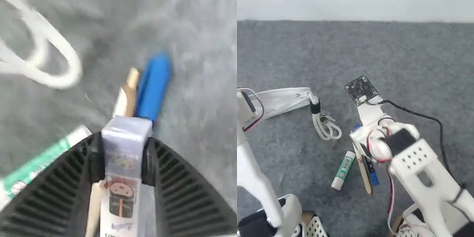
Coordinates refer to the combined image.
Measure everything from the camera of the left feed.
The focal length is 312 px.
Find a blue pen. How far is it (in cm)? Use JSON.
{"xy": [152, 87], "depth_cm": 20.4}
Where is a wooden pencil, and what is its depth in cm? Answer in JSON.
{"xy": [129, 83], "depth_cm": 20.7}
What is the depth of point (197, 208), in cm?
9.2
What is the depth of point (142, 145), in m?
0.119
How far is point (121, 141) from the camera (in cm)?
12.0
